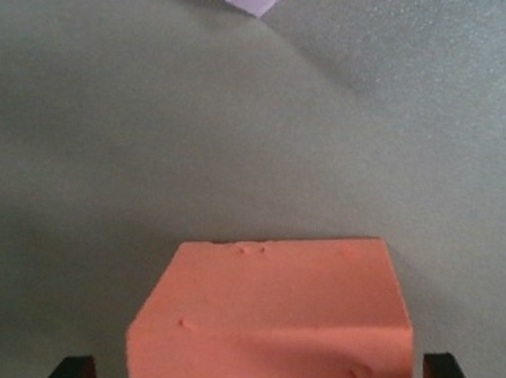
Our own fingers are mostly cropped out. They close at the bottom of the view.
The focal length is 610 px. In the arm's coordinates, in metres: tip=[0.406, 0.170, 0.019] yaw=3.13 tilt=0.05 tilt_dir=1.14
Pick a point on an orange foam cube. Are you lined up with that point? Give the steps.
Orange foam cube: at (266, 347)
Spot straight below the gripper: (260, 367)
Gap right in the image ~ 0.005 m
Gap up in the image ~ 0.027 m
Image right, in the arm's axes = (cos(yaw), sin(yaw)) = (cos(3.13), sin(3.13)) = (-1.000, 0.012)
Image up, in the arm's axes = (-sin(yaw), cos(yaw)) = (-0.012, -1.000)
Move = gap right * image right + gap up * image up = 0.005 * (-1.000, 0.012) + 0.027 * (-0.012, -1.000) = (-0.005, -0.027) m
New position = tip + move = (0.406, 0.170) + (-0.005, -0.027) = (0.401, 0.143) m
Length of the move = sqrt((-0.005)**2 + (-0.027)**2) = 0.027 m
Lined up (within 0.02 m)? 0.027 >= 0.02, so no
